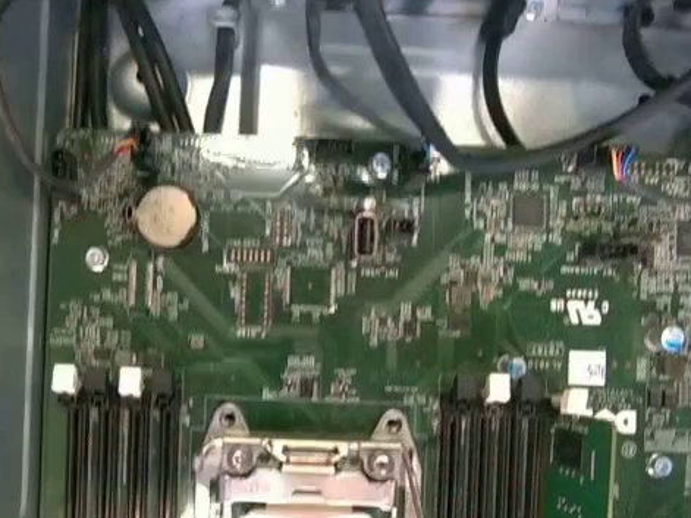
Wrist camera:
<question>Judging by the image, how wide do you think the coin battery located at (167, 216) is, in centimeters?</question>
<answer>2.2 centimeters</answer>
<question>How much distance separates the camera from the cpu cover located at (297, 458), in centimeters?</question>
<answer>About 19.1 centimeters.</answer>
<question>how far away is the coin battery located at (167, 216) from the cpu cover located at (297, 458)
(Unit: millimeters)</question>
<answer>Roughly 90 millimeters.</answer>
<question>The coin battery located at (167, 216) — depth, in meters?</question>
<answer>Around 0.190 meters.</answer>
